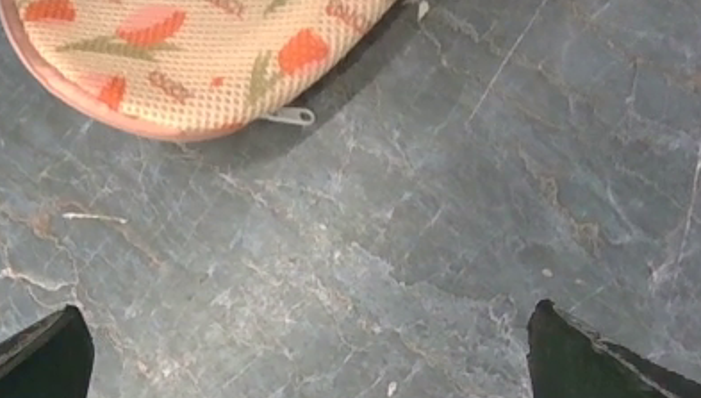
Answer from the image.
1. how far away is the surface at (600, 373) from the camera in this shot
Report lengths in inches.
4.5
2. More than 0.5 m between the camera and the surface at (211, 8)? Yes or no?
no
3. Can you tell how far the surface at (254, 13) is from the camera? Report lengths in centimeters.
32.2
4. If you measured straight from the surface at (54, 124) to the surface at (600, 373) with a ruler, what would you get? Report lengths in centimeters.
31.5
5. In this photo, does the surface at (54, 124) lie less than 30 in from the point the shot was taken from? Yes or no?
yes
